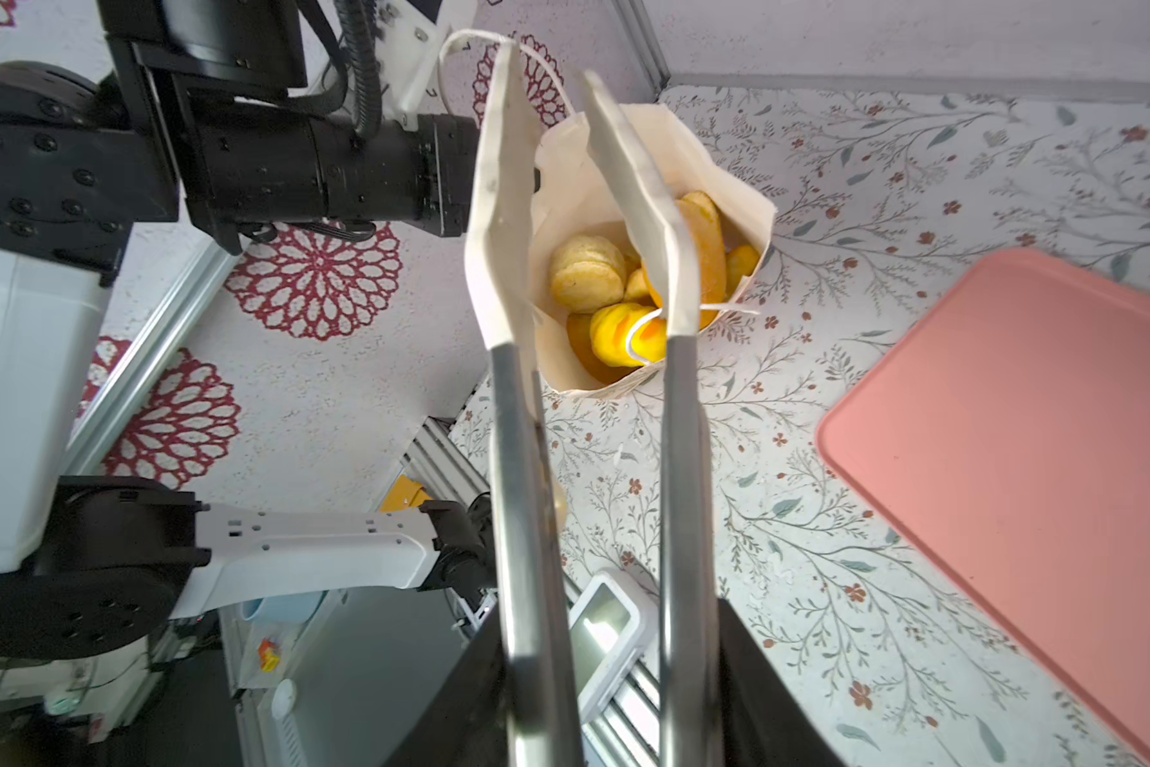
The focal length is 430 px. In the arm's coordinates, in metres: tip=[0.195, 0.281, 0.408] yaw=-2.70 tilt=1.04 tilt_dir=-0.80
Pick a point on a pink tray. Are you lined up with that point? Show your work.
Pink tray: pixel (1036, 433)
Where the gripper would land, going straight down: (609, 622)
Gap right in the image: about 0.202 m
Gap up in the image: about 0.129 m
Image right, in the arm's axes = (cos(yaw), sin(yaw)) = (cos(-2.70), sin(-2.70)) = (-0.904, -0.427)
Image up, in the arm's axes = (-sin(yaw), cos(yaw)) = (0.427, -0.904)
Move = gap right * image right + gap up * image up = 0.202 * (-0.904, -0.427) + 0.129 * (0.427, -0.904) = (-0.128, -0.203) m
Goal = tip + move = (0.195, 0.281) + (-0.128, -0.203) = (0.067, 0.078) m
Length of the move = sqrt((-0.128)^2 + (-0.203)^2) = 0.240 m
Lined up (within 0.02 m)? 0.240 >= 0.02, so no
